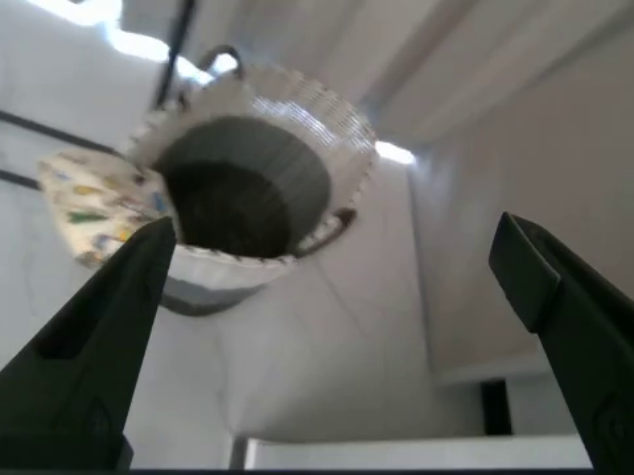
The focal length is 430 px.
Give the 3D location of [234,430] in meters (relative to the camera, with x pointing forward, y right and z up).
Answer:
(0.927, -0.182, -0.426)

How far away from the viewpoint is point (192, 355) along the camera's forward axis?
3.082 feet

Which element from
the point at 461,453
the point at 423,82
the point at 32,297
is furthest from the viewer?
the point at 423,82

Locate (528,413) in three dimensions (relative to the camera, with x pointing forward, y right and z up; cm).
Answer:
(112.3, 55.5, -46.2)

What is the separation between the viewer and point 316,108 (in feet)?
2.751

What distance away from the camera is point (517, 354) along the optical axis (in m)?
1.064

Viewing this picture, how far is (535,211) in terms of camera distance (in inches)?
45.47

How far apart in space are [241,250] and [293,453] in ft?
1.600

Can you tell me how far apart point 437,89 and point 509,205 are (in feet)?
1.340

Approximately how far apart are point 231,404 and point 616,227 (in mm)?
964

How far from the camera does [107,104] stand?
1.055m

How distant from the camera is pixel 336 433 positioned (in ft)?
3.443

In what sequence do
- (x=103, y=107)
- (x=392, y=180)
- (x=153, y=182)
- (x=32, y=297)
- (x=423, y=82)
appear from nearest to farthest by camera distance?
1. (x=153, y=182)
2. (x=32, y=297)
3. (x=103, y=107)
4. (x=423, y=82)
5. (x=392, y=180)

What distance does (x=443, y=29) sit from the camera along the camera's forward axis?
1.096m

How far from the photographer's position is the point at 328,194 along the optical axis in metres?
0.933

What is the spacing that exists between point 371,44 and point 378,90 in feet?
0.597

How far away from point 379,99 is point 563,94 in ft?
1.668

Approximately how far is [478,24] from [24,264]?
119.0 cm

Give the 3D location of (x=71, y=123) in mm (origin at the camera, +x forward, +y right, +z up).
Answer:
(994, -588, 275)

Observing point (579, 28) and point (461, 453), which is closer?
point (461, 453)

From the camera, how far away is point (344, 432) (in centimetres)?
106.0

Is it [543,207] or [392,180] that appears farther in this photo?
[392,180]

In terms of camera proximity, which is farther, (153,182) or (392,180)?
(392,180)
